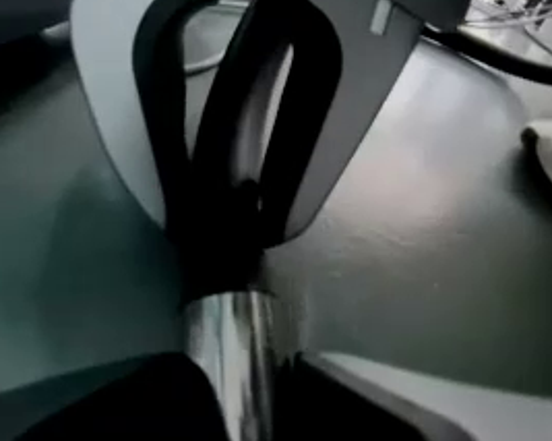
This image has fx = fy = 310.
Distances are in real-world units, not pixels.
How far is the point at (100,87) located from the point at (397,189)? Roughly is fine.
Roughly 0.17 meters in a straight line.

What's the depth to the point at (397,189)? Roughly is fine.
Close to 0.19 meters.

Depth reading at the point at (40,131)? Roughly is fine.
Somewhere near 0.15 meters.

